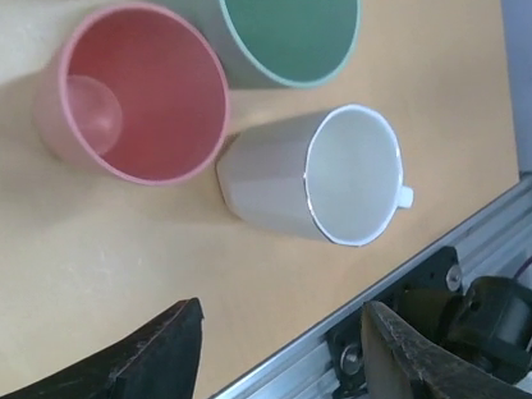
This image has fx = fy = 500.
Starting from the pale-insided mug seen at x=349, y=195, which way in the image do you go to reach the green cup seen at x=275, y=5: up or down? Up
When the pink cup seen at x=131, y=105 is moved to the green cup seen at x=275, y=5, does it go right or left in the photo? Right
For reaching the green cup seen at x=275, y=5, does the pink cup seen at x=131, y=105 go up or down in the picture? Up
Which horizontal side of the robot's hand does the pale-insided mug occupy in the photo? Right
